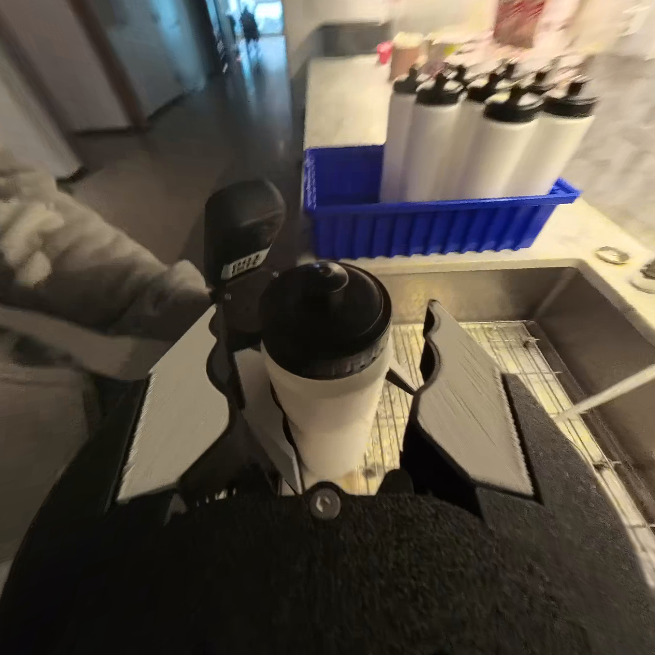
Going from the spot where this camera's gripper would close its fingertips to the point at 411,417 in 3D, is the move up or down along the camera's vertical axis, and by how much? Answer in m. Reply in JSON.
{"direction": "down", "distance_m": 0.039}

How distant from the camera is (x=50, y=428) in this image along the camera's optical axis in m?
0.175

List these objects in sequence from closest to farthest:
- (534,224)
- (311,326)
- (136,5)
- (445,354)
(445,354) → (311,326) → (534,224) → (136,5)

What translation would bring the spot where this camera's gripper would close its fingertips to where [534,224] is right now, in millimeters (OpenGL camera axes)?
(339, 154, -298)

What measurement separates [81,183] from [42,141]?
49.1 cm

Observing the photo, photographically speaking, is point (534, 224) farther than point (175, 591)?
Yes

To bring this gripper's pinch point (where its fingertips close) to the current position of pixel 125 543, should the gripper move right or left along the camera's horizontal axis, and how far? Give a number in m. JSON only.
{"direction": "left", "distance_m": 0.036}

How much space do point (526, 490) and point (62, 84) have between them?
225.98 inches

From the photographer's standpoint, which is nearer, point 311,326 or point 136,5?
point 311,326

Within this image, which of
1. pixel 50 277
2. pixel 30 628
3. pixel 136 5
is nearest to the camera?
pixel 30 628

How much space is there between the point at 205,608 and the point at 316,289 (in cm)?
9.7

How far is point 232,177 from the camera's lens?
9.289ft

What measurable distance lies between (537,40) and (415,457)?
94.4 centimetres

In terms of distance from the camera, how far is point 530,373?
516mm

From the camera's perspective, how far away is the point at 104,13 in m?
3.352

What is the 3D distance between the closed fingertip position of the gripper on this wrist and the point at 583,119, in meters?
0.466

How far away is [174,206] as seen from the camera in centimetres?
245.3

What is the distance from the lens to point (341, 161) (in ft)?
1.943

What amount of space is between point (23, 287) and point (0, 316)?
5.982 feet

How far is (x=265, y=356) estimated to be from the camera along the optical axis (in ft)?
0.466

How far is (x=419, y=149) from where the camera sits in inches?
17.72

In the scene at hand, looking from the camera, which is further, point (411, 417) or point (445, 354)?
point (445, 354)

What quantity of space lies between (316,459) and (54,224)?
0.292m

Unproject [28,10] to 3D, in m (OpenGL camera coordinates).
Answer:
(-3.264, 3.465, -3.000)

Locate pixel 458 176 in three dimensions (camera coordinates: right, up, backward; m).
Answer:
(0.211, 0.243, -0.444)

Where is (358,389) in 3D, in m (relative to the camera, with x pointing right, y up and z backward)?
(0.015, -0.030, -0.133)

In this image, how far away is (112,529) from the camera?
5.1 centimetres
